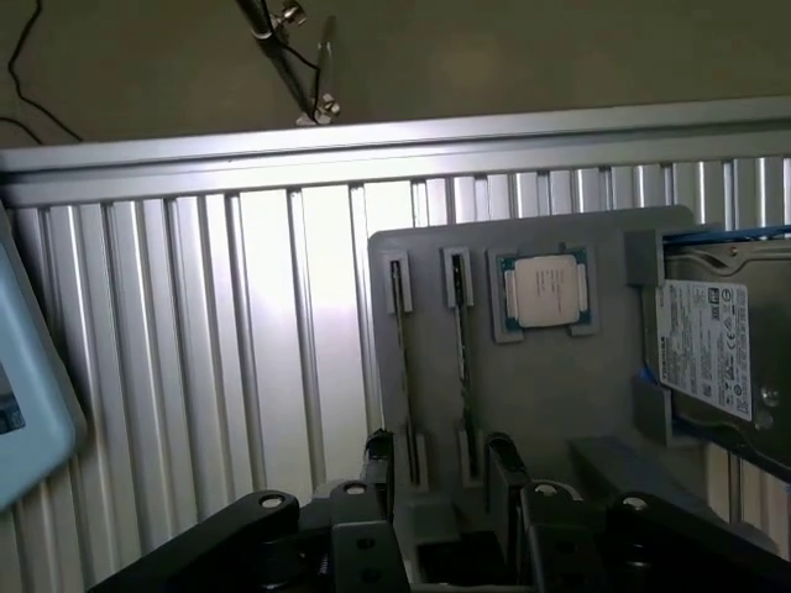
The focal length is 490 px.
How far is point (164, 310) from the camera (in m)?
0.313
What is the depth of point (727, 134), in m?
0.311
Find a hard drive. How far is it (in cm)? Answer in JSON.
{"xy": [723, 303], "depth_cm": 22.4}
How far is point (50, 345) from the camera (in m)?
0.283
